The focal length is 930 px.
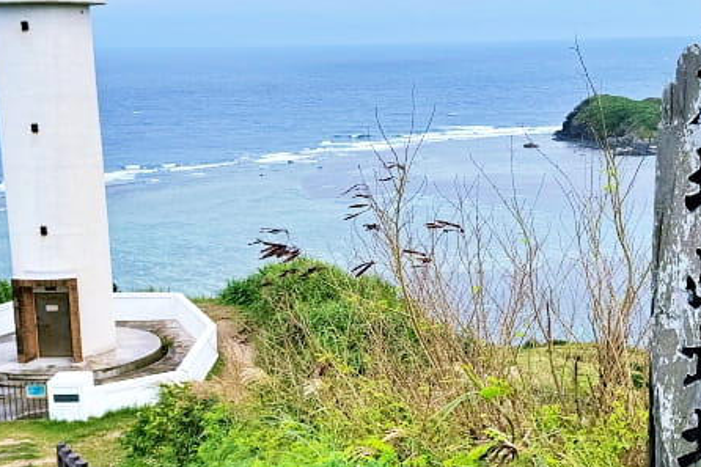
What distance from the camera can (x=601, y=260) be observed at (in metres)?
4.04

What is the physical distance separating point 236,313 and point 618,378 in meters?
11.3

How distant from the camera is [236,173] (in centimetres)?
4321

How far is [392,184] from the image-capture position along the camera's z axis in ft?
16.7

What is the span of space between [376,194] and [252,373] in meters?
3.20

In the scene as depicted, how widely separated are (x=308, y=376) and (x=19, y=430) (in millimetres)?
5586

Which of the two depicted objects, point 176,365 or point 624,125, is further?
point 176,365

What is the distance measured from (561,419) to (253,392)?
9.11 ft

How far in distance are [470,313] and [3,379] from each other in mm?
8486

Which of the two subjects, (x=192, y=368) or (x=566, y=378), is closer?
(x=566, y=378)

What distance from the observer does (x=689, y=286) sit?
205 centimetres

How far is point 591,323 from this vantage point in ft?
13.5

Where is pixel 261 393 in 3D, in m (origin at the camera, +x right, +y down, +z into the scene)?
(-0.57, 1.04, 5.98)

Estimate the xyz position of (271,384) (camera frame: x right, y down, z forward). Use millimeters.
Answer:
(-496, 941, 5772)

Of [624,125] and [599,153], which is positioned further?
[624,125]

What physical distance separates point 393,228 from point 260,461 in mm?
1248

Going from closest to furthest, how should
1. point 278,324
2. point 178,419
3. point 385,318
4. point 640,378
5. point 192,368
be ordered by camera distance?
point 640,378 → point 385,318 → point 178,419 → point 278,324 → point 192,368

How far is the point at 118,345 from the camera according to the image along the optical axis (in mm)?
12591

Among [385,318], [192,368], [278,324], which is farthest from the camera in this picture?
[192,368]

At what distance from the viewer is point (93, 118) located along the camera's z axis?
447 inches

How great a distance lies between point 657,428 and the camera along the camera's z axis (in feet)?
6.98

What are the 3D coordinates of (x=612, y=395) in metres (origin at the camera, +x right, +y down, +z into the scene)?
(1.13, 0.70, 4.02)

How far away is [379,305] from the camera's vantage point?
484 cm
